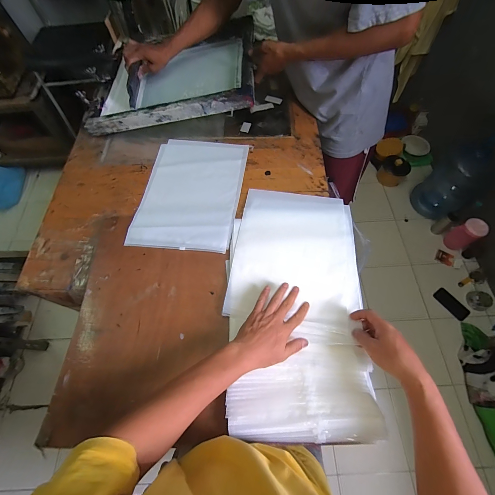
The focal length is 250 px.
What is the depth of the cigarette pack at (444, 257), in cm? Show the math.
Opposite edges: (435, 254), (454, 262)
True size ≈ 11.8 cm
Size in the image = √((454 − 435)² + (262 − 254)²) = 21 px
Depth = focal length × true size ÷ size in the image = 250 × 11.8 ÷ 21 = 140.5 cm
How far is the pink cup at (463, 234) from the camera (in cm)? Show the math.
Opposite edges: (445, 246), (484, 221)
True size ≈ 26.1 cm
Size in the image = √((484 − 445)² + (246 − 221)²) = 46 px
Depth = focal length × true size ÷ size in the image = 250 × 26.1 ÷ 46 = 141.8 cm
